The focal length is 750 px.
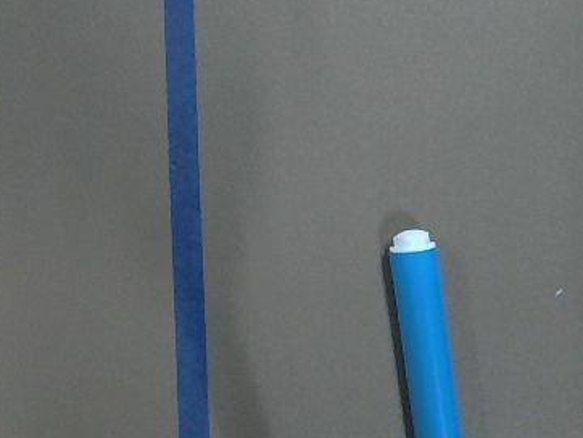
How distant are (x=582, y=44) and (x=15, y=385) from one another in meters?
0.22

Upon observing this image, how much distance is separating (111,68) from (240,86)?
0.143 feet

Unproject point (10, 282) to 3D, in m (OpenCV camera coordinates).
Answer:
(-0.092, 0.021, 0.250)

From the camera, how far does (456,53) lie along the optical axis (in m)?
0.25

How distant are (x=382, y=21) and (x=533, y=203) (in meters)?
0.08

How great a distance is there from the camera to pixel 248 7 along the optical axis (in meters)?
0.25

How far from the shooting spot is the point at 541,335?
259mm

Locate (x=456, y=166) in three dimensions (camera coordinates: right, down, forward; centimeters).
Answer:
(5.7, -1.8, 25.6)

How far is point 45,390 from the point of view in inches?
9.91

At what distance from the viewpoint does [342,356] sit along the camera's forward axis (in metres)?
0.26

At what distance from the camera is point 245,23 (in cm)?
25.1

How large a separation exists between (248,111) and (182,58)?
0.03 meters

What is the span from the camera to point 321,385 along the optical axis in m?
0.26

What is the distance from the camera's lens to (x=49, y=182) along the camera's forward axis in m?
0.25

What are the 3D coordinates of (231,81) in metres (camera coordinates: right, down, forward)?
(-0.021, -0.047, 0.251)

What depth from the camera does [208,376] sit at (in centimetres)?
25.3

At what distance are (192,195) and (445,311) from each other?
0.304ft

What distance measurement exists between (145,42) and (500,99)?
123 mm
